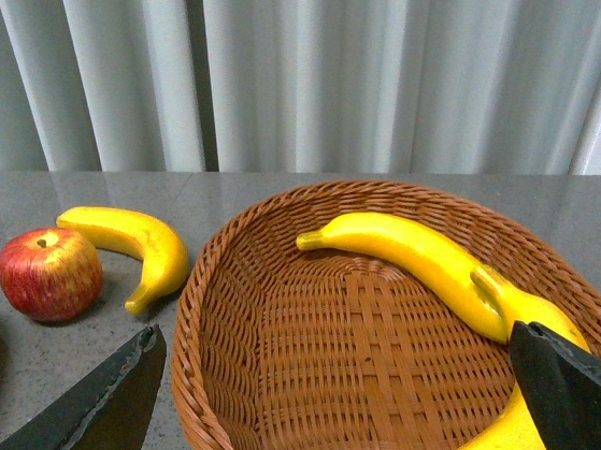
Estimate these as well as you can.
Quick one: depth of point [34, 225]? (Unit: cm) -> 48 centimeters from the camera.
Report the depth value at point [319, 241]. (Unit: cm) -> Its depth is about 38 centimeters.
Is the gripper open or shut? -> The gripper is open, with its two fingers spread wide apart.
Which is the closer of the two, point [396, 162] or point [385, 398]? -> The closer one is point [385, 398].
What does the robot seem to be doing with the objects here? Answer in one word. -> Sorting
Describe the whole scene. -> A round brown woven basket sits on a grey speckled surface with yellow bananas inside it. To the left of the basket are another banana and a red and yellow apple. A pale pleated curtain hangs in the background, and dark gripper fingers reach in from both sides near the bottom.
Where along the depth axis is the long banana at [408, 255], counting from the camera? (Unit: cm) -> That's 35 centimeters.
